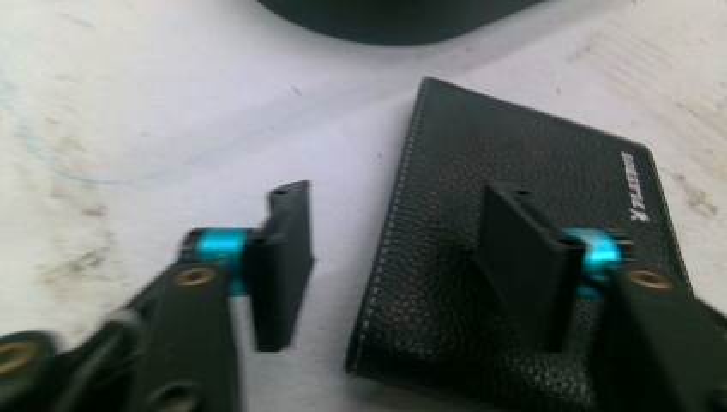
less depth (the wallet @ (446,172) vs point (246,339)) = Point (246,339)
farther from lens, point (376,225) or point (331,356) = Point (376,225)
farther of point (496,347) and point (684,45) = Point (684,45)
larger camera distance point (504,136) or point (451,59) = Point (451,59)
